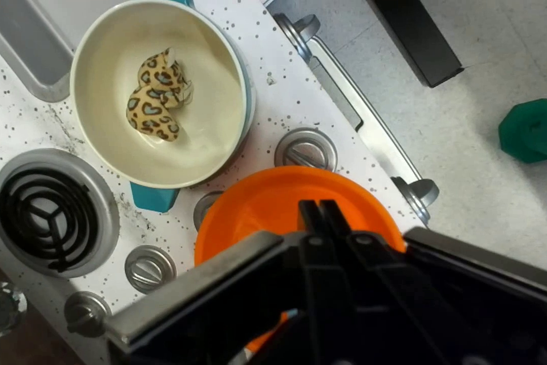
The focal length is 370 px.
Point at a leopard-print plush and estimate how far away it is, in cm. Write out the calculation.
Position in the image: (156, 99)
Edge pixels: (147, 135), (174, 54)
Size in pixels = √((174 − 147)² + (135 − 54)²) = 85 px
Real size ≈ 6.3 cm
Depth = focal length × real size / size in pixels = 370 × 6.3 / 85 = 27.4 cm
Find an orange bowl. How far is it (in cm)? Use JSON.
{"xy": [250, 212], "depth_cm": 32.7}
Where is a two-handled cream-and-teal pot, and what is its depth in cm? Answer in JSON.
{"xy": [204, 137], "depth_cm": 30.8}
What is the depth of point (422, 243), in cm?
12.3
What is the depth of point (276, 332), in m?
0.090
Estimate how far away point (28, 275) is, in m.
0.410
